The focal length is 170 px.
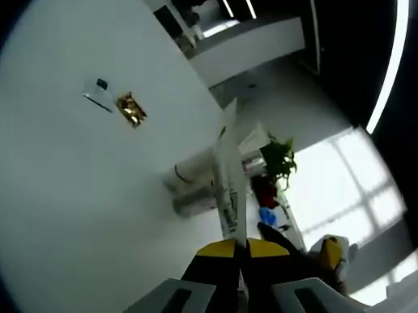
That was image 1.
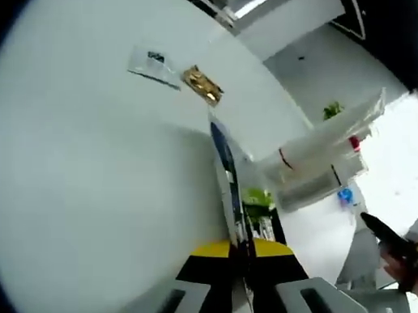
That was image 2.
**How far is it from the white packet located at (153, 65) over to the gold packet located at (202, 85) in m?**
0.07 meters

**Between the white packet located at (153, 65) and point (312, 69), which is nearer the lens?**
the white packet located at (153, 65)

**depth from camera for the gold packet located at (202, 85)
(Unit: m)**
0.22 meters

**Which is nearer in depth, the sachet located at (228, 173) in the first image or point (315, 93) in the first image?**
the sachet located at (228, 173) in the first image

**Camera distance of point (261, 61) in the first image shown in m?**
2.54 meters

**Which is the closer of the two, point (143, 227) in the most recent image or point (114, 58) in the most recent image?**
point (143, 227) in the most recent image

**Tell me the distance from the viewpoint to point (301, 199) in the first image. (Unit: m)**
2.08 meters

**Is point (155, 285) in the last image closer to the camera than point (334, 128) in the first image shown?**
yes

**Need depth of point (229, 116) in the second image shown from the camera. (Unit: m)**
0.23 meters

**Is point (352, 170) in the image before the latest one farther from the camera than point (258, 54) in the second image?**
no

